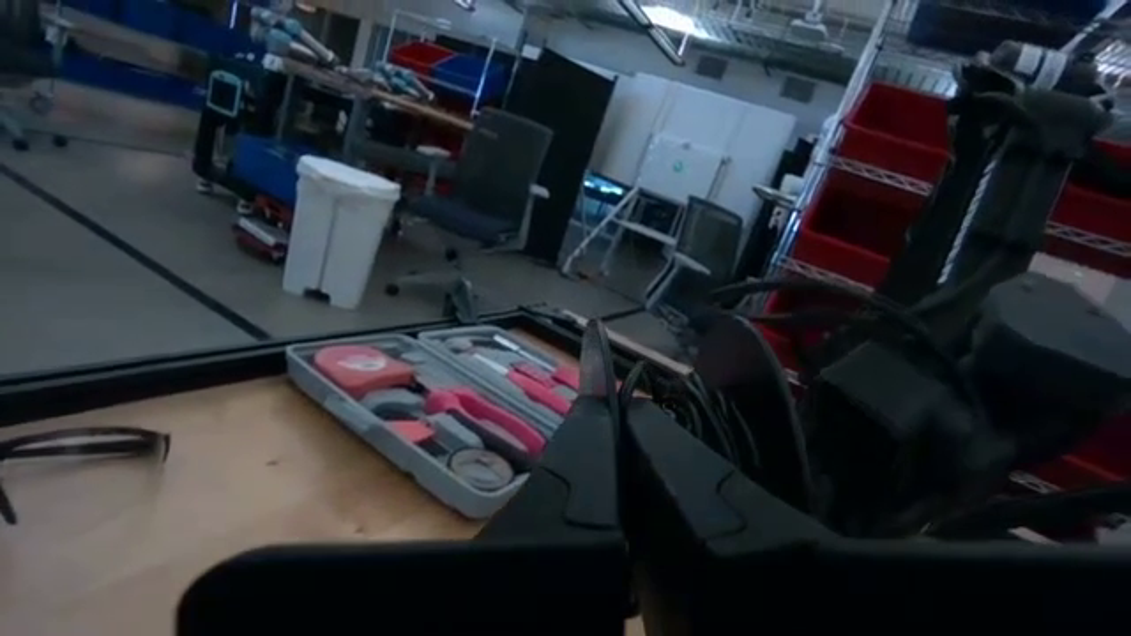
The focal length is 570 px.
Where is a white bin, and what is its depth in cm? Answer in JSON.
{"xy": [347, 200], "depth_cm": 247.9}
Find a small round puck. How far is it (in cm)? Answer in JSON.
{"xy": [478, 465], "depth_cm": 36.3}
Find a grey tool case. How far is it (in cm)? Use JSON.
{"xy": [478, 502], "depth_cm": 32.8}
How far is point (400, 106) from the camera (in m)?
3.425
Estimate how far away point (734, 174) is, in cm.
426.7
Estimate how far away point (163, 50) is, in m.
4.287
